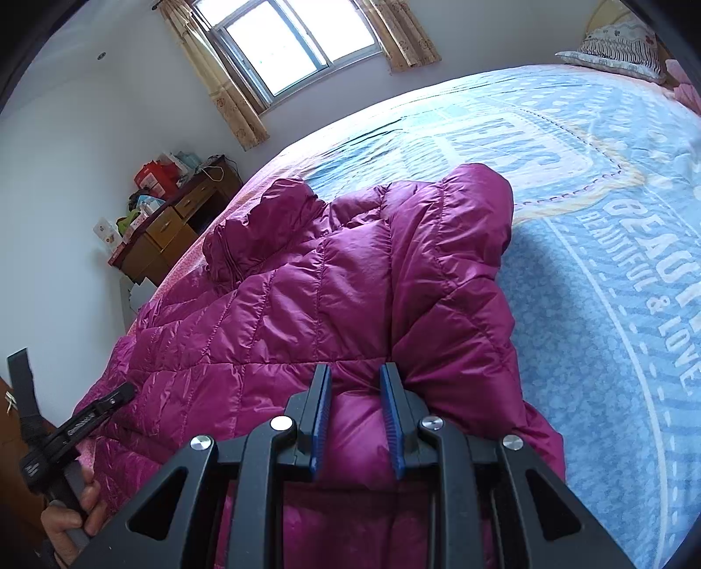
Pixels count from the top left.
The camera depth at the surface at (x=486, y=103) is 13in.
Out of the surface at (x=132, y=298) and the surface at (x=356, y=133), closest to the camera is the surface at (x=356, y=133).
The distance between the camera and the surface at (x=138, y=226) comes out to 44in.
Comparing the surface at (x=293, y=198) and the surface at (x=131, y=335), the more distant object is the surface at (x=131, y=335).
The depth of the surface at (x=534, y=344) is 4in.
